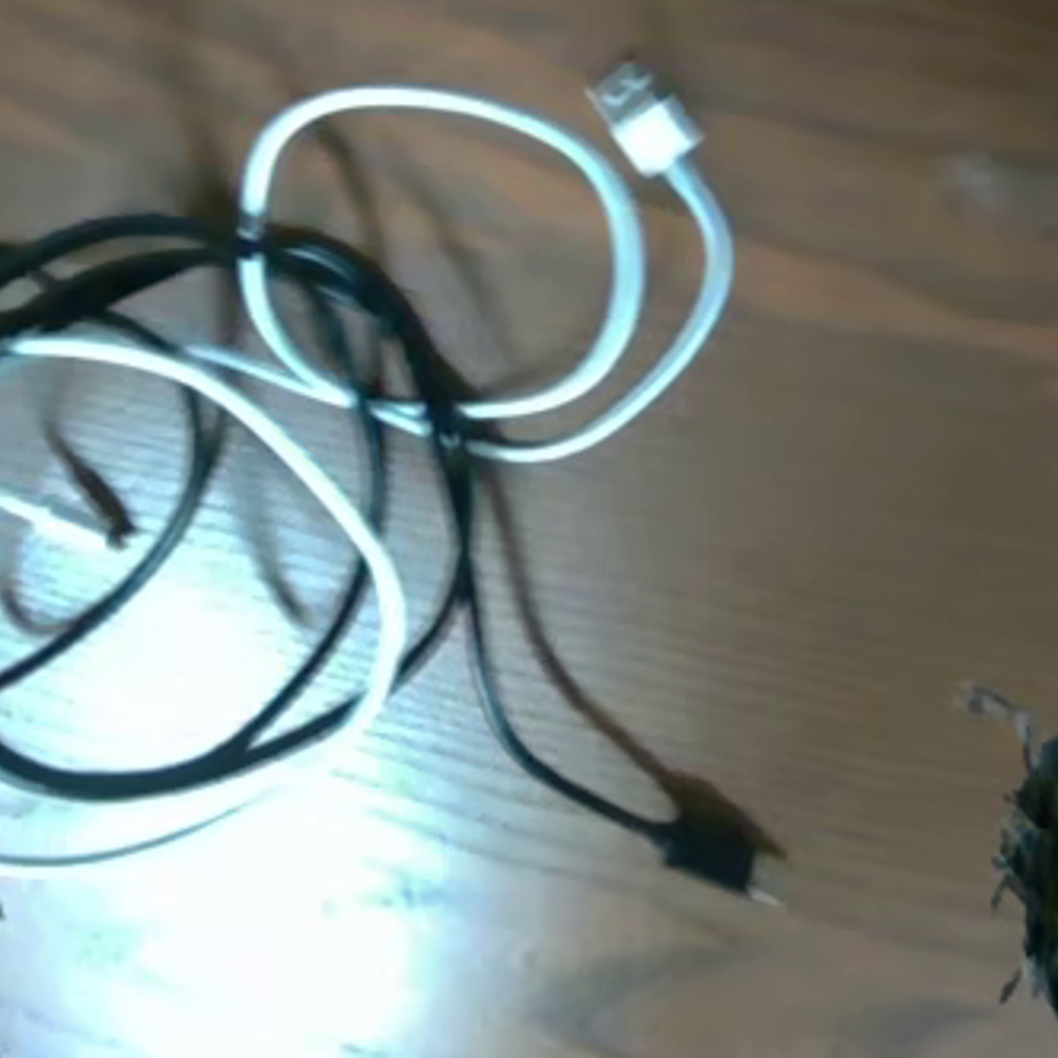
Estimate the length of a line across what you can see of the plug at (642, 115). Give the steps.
True size ≈ 2.6 cm
Edge pixels: (612, 75), (677, 161)
Size in pixels = √((677 − 612)² + (161 − 75)²) = 108 px
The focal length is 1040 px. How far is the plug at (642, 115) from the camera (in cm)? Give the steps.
Depth = focal length × true size ÷ size in pixels = 1040 × 2.6 ÷ 108 = 25.0 cm
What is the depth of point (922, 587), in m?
0.280
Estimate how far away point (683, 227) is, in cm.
26.0
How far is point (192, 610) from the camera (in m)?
0.285
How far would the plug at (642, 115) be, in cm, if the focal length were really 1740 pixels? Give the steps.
Depth = focal length × true size ÷ size in pixels = 1740 × 2.6 ÷ 108 = 41.9 cm
